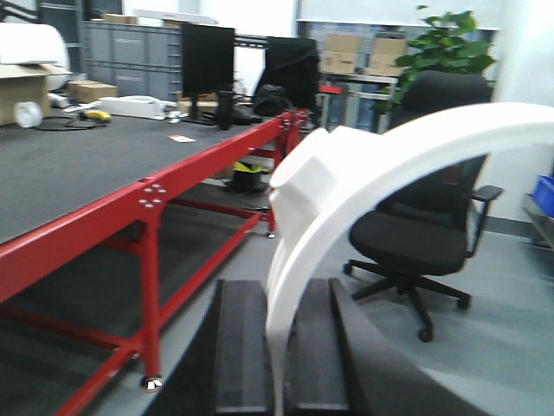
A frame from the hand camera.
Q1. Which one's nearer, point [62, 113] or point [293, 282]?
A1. Point [293, 282] sits closer.

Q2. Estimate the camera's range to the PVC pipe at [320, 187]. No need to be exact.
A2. Its depth is about 4in.

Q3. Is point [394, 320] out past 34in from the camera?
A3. yes

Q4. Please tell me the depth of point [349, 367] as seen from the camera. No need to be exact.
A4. About 3in from the camera.

